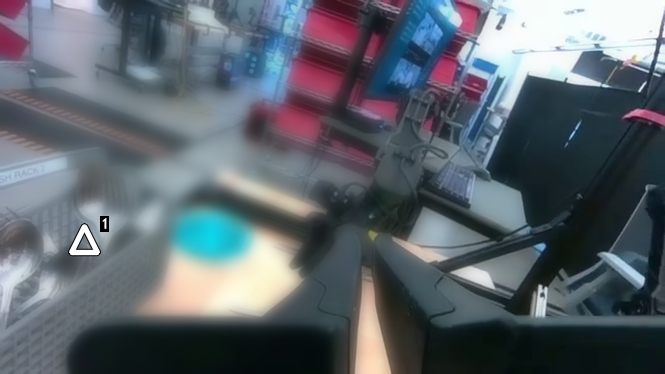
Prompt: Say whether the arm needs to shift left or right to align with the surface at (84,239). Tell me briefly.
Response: Left, I think.

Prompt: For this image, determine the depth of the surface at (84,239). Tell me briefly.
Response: Roughly 0.362 metres.

